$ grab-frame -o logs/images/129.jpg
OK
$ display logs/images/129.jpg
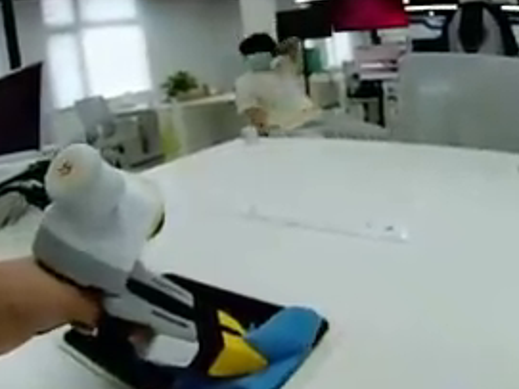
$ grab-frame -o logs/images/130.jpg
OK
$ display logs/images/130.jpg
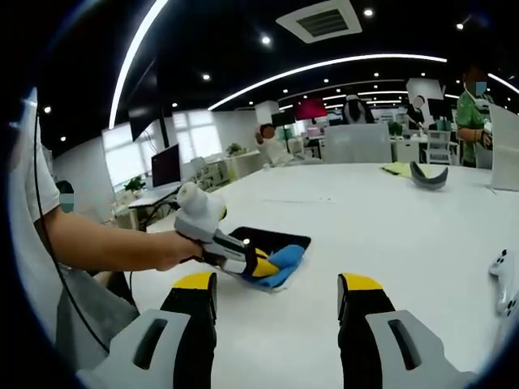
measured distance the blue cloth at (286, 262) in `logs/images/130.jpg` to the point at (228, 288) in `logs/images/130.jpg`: 0.12 metres
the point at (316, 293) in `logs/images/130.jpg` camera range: 0.23 metres
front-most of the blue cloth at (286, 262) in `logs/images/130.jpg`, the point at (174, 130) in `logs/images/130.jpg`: the blue cloth at (286, 262) in `logs/images/130.jpg`
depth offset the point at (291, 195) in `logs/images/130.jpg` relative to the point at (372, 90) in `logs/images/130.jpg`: -3.56 metres
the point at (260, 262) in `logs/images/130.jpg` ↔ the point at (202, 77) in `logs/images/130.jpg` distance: 4.20 metres
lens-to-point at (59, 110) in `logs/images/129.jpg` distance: 4.25 metres
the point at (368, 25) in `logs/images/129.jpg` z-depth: 2.78 metres
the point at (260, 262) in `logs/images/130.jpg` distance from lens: 0.26 metres
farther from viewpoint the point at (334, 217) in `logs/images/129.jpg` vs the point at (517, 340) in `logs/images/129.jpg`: the point at (334, 217) in `logs/images/129.jpg`
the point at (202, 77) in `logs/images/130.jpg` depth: 2.94 metres
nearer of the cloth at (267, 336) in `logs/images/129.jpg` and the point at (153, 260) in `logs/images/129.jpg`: the cloth at (267, 336) in `logs/images/129.jpg`
